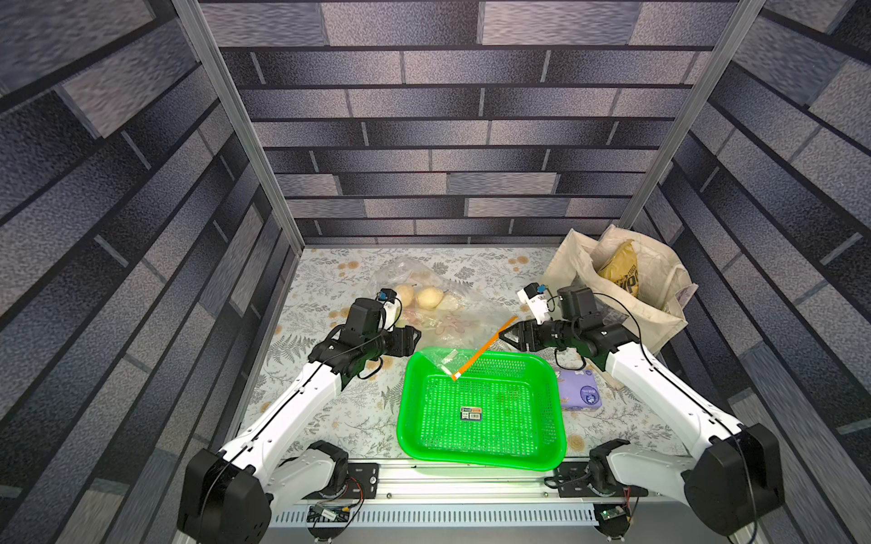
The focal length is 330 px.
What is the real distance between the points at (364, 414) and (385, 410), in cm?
5.5
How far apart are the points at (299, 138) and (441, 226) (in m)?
0.53
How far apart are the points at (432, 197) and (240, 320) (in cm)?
68.9
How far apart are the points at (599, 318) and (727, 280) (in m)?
0.39
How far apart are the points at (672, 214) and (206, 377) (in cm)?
131.4
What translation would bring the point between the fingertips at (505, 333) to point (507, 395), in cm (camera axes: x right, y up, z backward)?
2.0, -17.9, -7.5
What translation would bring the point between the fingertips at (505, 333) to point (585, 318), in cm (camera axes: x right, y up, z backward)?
12.1, 5.9, 16.9
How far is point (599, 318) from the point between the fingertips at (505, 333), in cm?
23.0
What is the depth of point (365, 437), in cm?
81.7
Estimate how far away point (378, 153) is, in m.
0.99
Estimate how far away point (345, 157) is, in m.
0.99
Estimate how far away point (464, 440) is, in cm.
81.6
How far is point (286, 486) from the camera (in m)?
0.51
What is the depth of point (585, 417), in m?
0.85
